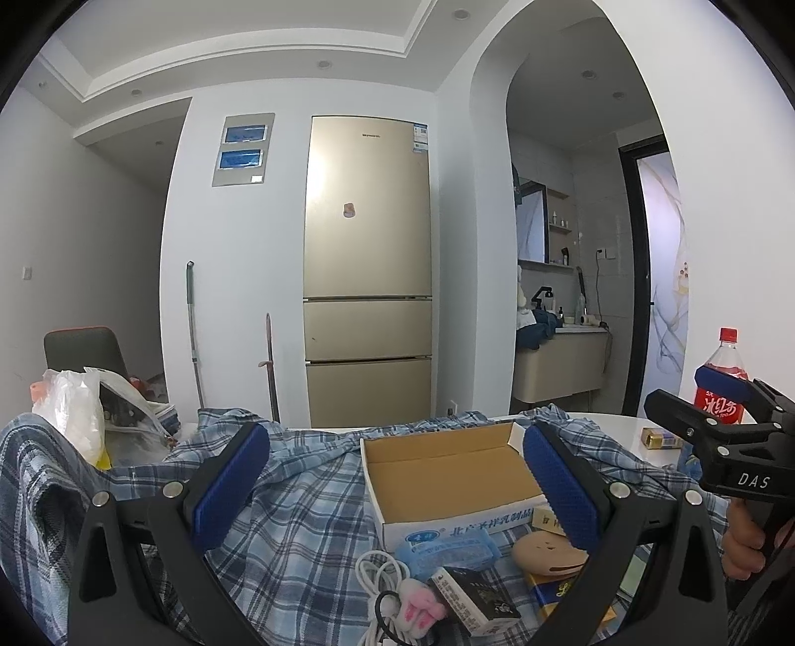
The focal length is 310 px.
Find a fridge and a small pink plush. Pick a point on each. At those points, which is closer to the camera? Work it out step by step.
Fridge: pixel (368, 317), depth ≈ 120.6 cm
Small pink plush: pixel (412, 591), depth ≈ 15.8 cm
Compare the depths: 15.8 < 120.6
Closer: small pink plush
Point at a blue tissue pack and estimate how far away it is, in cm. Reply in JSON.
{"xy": [473, 550], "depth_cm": 20.4}
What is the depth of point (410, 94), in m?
1.598
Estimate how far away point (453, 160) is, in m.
1.516
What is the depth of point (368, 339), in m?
1.217
